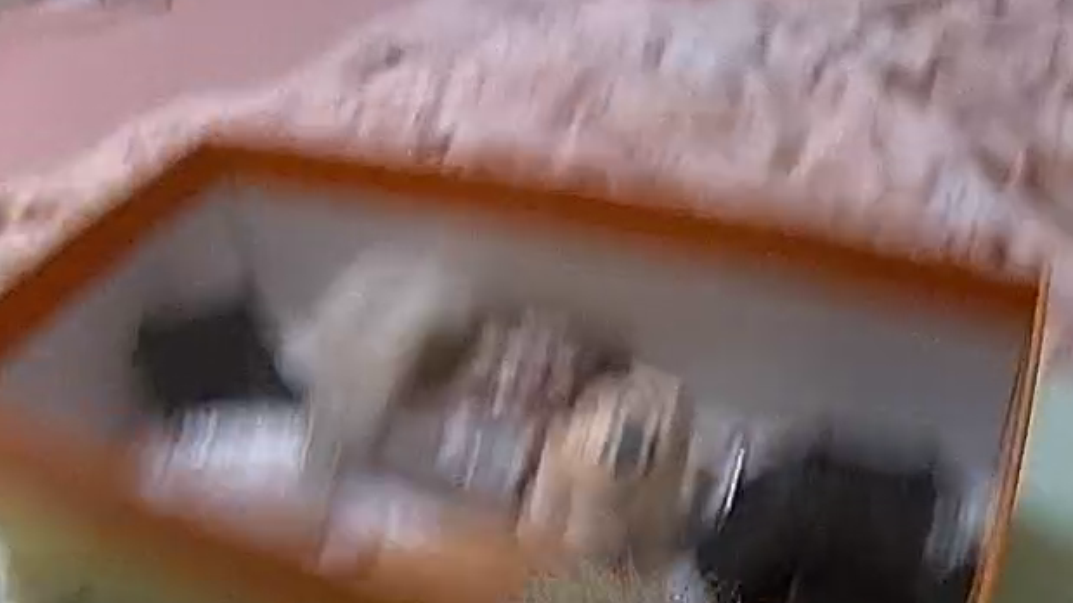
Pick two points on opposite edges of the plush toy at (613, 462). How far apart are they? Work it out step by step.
Real size ≈ 3.4 cm
Opposite edges: (545, 445), (687, 481)
Size in the image = √((687 − 545)² + (481 − 445)²) = 146 px
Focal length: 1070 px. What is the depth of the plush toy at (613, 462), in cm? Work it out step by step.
Depth = focal length × real size ÷ size in the image = 1070 × 3.4 ÷ 146 = 24.9 cm
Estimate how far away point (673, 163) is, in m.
0.632
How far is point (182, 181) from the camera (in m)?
0.304
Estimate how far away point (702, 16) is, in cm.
67.8
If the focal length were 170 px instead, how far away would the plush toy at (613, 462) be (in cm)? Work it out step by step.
Depth = focal length × real size ÷ size in the image = 170 × 3.4 ÷ 146 = 4.0 cm
